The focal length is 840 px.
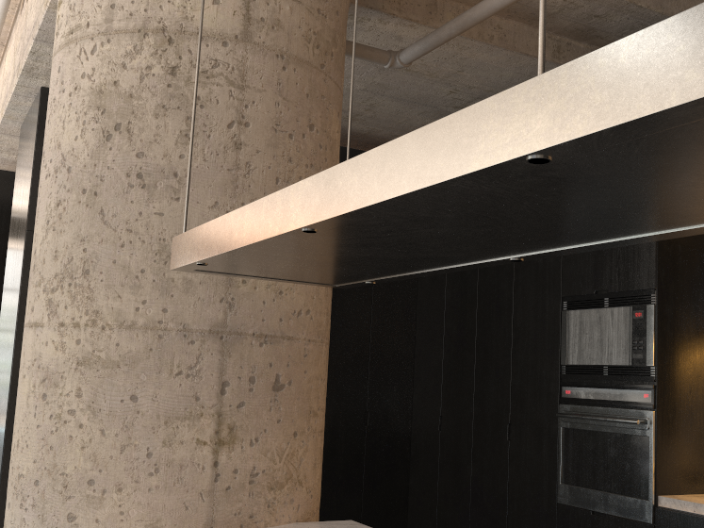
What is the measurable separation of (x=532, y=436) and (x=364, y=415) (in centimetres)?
137

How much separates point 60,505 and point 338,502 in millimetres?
3201

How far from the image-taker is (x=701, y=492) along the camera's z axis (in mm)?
4036

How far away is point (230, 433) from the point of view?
260 cm

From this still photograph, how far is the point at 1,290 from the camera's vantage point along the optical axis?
277 inches

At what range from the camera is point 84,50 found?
9.17 ft

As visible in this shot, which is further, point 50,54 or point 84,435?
point 50,54

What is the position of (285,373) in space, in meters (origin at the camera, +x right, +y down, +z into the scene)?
(-0.22, 0.36, 2.74)

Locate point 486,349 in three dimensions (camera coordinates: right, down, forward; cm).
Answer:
(84, 53, 517)

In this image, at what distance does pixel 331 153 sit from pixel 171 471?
1.24 meters

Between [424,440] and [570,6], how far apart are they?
2.99m

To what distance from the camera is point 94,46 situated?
2.77 metres

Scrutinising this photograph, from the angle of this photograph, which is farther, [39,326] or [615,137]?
[39,326]

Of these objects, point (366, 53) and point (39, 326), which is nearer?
point (39, 326)

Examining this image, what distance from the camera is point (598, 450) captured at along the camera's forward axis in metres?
4.24

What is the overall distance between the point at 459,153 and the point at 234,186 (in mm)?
1672

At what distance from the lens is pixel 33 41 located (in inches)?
167

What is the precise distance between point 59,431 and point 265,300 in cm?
74

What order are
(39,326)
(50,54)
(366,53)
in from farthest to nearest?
1. (50,54)
2. (366,53)
3. (39,326)

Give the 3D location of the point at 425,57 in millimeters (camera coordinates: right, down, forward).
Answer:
(396, -1112, 4492)

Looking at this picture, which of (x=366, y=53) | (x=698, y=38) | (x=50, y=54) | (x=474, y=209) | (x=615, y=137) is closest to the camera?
(x=698, y=38)

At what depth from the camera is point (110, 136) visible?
106 inches

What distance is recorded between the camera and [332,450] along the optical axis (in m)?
5.55
